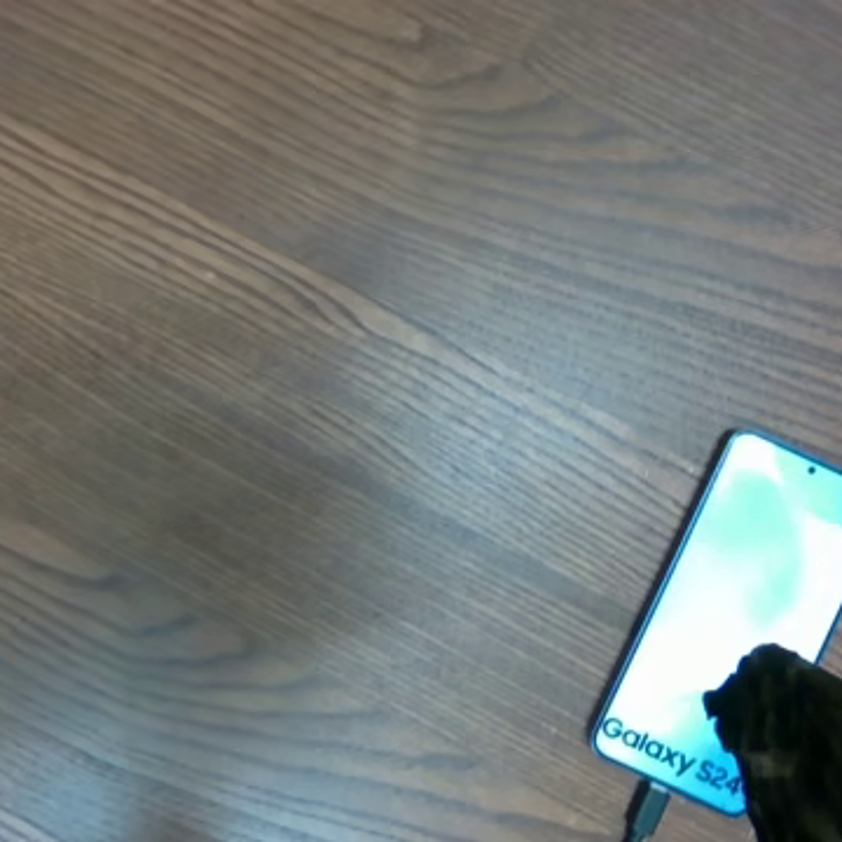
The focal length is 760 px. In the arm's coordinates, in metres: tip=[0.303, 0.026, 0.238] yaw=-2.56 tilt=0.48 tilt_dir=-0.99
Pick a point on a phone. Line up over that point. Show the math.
Phone: at (787, 522)
Where the gripper would land: (314, 514)
Offset right in the picture ≈ 0.207 m
Offset up in the picture ≈ -0.001 m
Picture right, in the arm's axes = (cos(yaw), sin(yaw)) = (cos(-2.56), sin(-2.56)) = (-0.836, -0.549)
Picture up, in the arm's axes = (-sin(yaw), cos(yaw)) = (0.549, -0.836)
Move = offset right × picture right + offset up × picture up = 0.207 × (-0.836, -0.549) + (-0.001) × (0.549, -0.836) = (-0.174, -0.113) m
Goal = tip + move = (0.303, 0.026) + (-0.174, -0.113) = (0.129, -0.087) m
Length of the move = √((-0.174)² + (-0.113)²) = 0.207 m
Lined up to begin with (within 0.02 m)? 0.207 ≥ 0.02, so no
